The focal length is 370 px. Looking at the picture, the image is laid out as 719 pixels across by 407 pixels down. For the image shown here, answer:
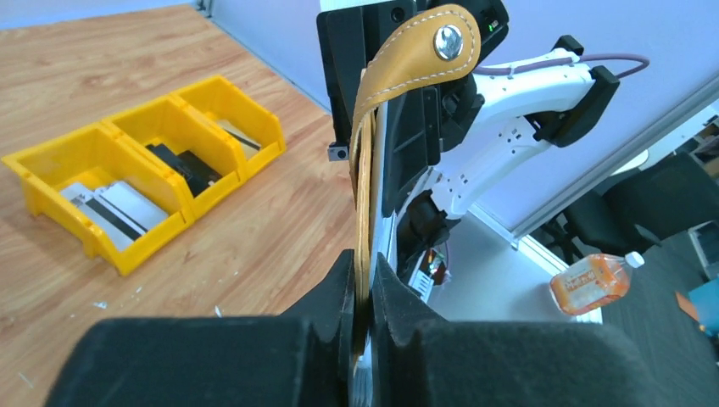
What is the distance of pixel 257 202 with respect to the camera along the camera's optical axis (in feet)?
2.10

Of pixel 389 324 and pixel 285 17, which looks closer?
pixel 389 324

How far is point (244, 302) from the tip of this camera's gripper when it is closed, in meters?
0.43

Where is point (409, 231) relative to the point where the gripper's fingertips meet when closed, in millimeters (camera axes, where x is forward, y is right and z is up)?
(543, 84, -28)

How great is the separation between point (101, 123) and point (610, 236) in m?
2.56

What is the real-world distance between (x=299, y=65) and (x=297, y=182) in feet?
1.36

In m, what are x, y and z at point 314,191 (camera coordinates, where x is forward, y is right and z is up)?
(0.723, -0.100, 0.032)

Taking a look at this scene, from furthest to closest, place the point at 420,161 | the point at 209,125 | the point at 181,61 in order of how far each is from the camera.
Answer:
the point at 181,61 → the point at 209,125 → the point at 420,161

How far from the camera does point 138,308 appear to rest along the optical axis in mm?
454

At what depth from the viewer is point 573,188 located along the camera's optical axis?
0.84 meters

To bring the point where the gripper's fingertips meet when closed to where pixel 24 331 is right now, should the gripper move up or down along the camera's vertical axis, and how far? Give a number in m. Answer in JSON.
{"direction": "down", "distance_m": 0.116}

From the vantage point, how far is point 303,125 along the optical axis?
830mm

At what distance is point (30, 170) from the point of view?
43.8cm

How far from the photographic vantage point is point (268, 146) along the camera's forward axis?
0.67 m

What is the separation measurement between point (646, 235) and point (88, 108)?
8.209ft

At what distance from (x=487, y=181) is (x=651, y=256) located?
4.13 m

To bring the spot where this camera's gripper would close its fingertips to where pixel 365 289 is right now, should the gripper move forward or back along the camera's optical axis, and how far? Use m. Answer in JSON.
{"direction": "back", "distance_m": 0.042}

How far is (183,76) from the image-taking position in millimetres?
738

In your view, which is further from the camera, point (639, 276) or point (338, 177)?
point (639, 276)

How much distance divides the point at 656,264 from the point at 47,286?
4587 mm

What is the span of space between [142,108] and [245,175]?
17.8 centimetres

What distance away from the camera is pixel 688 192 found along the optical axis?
211.6cm

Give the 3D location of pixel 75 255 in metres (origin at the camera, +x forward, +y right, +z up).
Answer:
(0.455, -0.366, -0.061)

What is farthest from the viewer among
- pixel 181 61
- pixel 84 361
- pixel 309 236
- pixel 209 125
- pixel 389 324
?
pixel 181 61

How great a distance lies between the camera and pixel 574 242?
252.5cm

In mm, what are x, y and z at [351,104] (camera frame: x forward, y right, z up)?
(215, -9, 60)

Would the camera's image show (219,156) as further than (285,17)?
No
